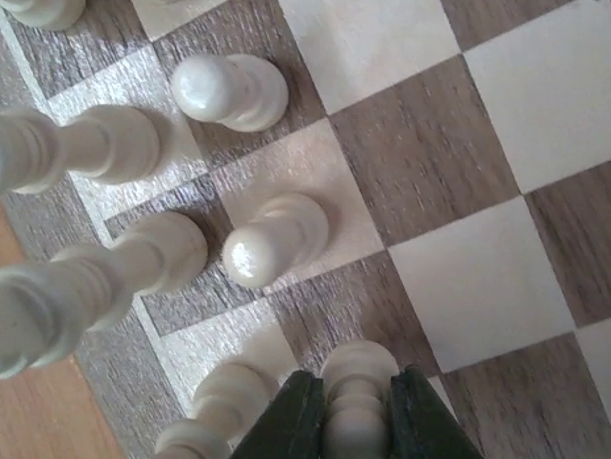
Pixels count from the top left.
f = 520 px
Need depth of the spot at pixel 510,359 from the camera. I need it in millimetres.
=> 107 millimetres
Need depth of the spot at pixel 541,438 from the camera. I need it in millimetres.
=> 109 millimetres
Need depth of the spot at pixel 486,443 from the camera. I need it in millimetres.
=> 112 millimetres
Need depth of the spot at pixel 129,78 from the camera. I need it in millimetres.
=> 117 millimetres
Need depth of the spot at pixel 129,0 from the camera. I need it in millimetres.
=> 113 millimetres
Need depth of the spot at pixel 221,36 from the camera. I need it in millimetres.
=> 109 millimetres
